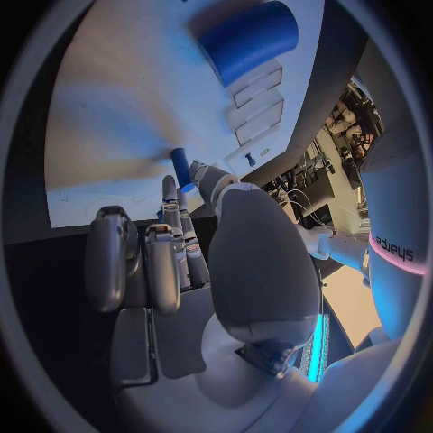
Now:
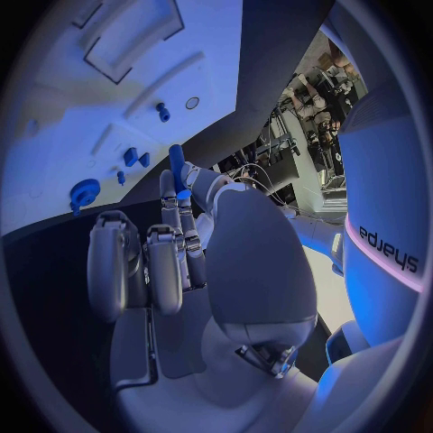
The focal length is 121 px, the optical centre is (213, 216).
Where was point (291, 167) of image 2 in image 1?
[327, 187]
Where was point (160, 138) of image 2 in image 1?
[237, 173]
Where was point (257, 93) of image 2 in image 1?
[301, 136]
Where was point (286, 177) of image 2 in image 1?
[322, 197]
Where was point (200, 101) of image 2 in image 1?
[268, 150]
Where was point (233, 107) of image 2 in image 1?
[285, 149]
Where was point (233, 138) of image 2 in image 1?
[278, 168]
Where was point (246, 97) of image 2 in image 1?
[294, 140]
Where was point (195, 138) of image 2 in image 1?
[254, 171]
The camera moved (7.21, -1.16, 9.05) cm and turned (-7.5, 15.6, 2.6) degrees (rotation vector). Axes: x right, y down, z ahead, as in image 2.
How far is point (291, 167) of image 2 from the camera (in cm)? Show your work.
In image 1: (327, 187)
Lens distortion: too large to triangulate
Depth ≈ 129.1 cm
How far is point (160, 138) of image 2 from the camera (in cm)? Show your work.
In image 1: (237, 173)
Lens distortion: too large to triangulate
Depth ≈ 18.8 cm
